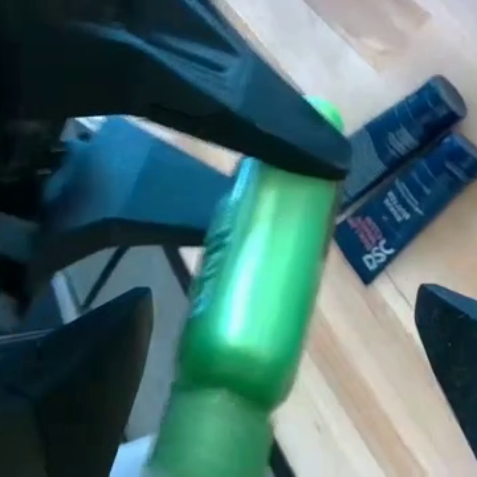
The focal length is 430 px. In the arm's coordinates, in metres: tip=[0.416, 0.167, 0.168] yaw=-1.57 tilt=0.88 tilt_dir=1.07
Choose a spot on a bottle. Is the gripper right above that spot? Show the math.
Bottle: pixel (256, 277)
Where the gripper would land: (298, 313)
Offset right in the image ≈ 0.008 m, after correcting for the viewing angle (in raw pixels, the point is left of the landing spot)
Offset up in the image ≈ 0.011 m
Image right, in the arm's axes = (cos(yaw), sin(yaw)) = (cos(-1.57), sin(-1.57)) = (0.001, -1.000)
Image up, in the arm's axes = (-sin(yaw), cos(yaw)) = (1.000, 0.001)
Move = offset right × image right + offset up × image up = 0.008 × (0.001, -1.000) + 0.011 × (1.000, 0.001) = (0.011, -0.008) m
Goal = tip + move = (0.416, 0.167) + (0.011, -0.008) = (0.427, 0.159) m
Distance to move = √(0.011² + (-0.008)²) = 0.014 m
Lined up (within 0.02 m)? 0.014 < 0.02, so yes
